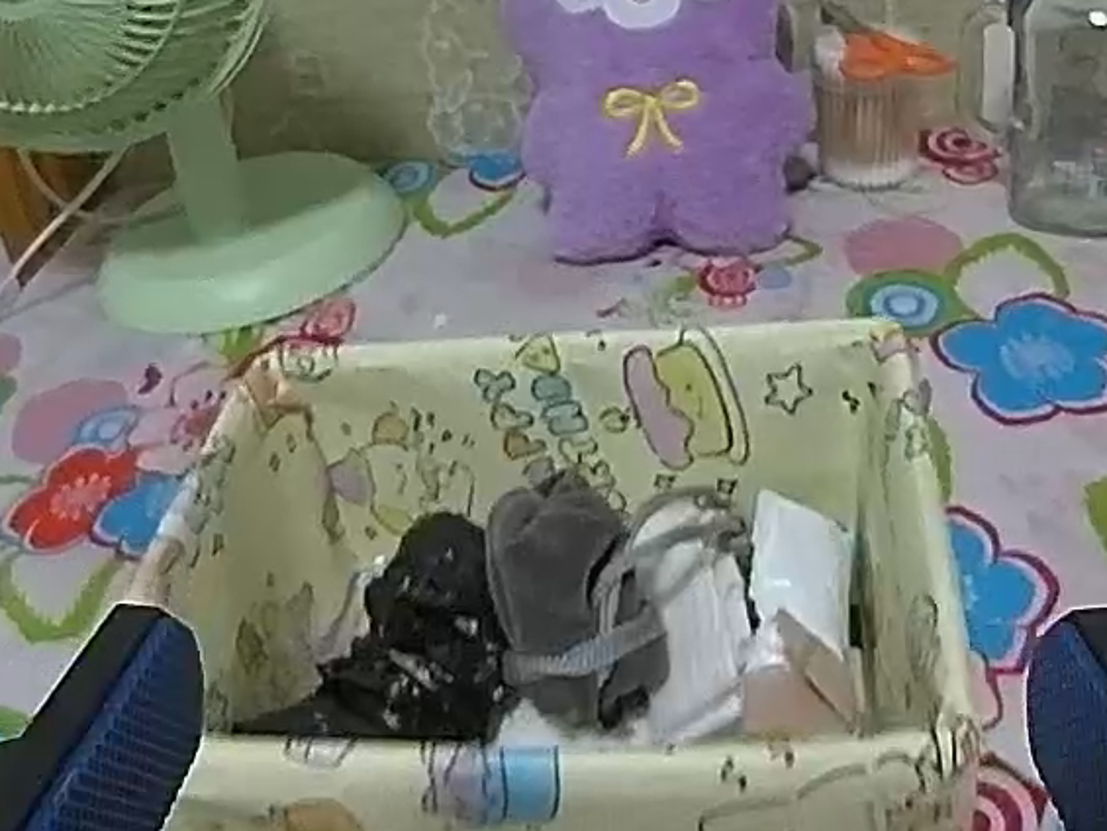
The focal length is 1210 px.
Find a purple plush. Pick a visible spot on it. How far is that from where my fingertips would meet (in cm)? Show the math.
Where the fingertips would meet: pixel (622, 634), depth ~ 12.9 cm
Purple plush: pixel (653, 57), depth ~ 55.2 cm
Ahead = object depth - fingertip depth = 55.2 - 12.9 = 42.3 cm
Right of the fingertips ~ 1.8 cm
Down from the fingertips ~ -14.9 cm
Distance = sqrt(ahead**2 + right**2 + down**2) = sqrt(42.3**2 + 1.8**2 + (-14.9)**2) = 44.9 cm
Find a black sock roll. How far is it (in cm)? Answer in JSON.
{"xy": [428, 616], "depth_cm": 30.6}
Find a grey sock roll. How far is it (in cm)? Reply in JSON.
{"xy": [555, 586], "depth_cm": 26.9}
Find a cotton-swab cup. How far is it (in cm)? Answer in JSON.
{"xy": [868, 116], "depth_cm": 59.6}
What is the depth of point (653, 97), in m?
0.552
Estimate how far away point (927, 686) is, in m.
0.232
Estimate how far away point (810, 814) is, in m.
0.220
